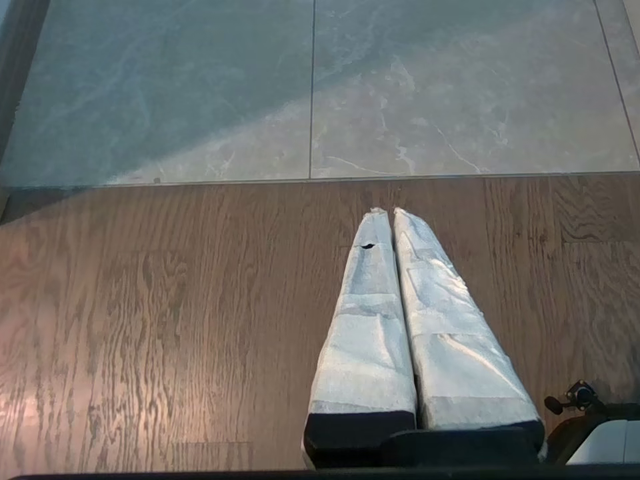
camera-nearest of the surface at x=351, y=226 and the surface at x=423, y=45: surface at x=351, y=226
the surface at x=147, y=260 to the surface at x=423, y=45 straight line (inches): 27
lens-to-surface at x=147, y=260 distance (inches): 30
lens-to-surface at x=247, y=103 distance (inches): 35
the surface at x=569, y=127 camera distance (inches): 31
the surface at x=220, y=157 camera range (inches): 33
